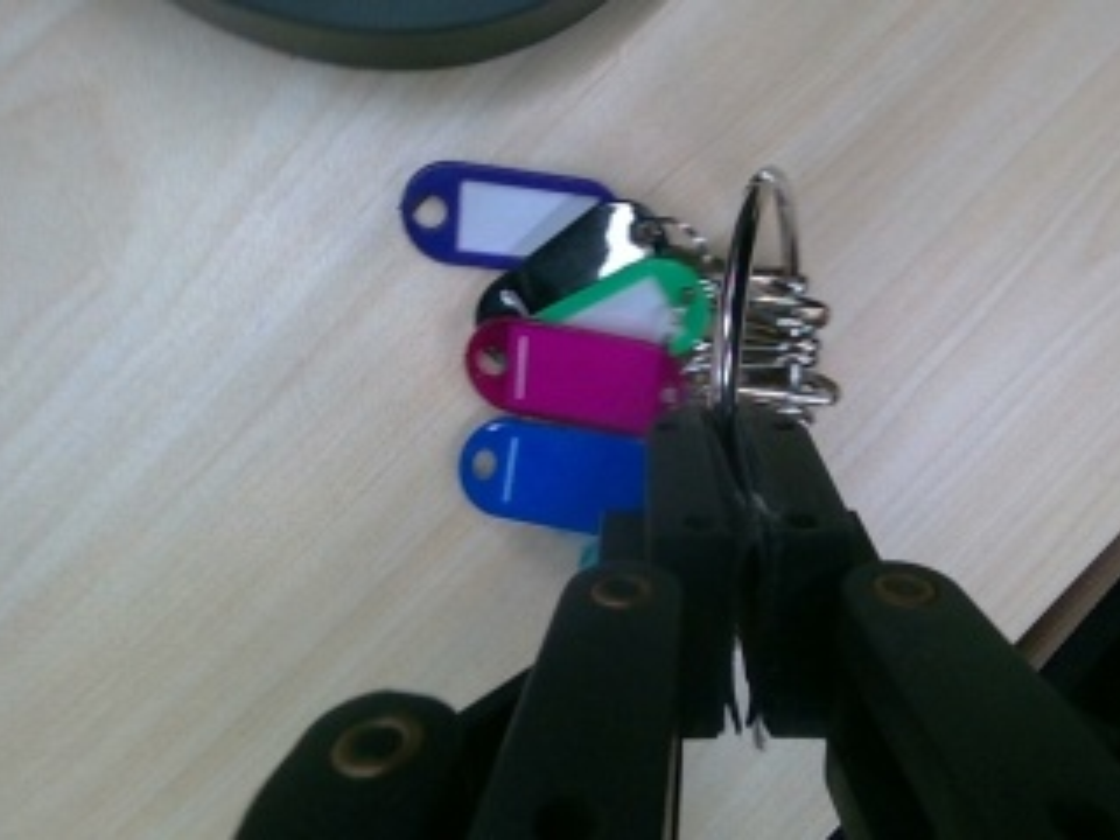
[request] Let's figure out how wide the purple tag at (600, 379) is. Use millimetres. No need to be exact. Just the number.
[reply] 21
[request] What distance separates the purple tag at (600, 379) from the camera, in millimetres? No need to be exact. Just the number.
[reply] 163
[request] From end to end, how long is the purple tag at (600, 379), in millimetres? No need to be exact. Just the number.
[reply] 48
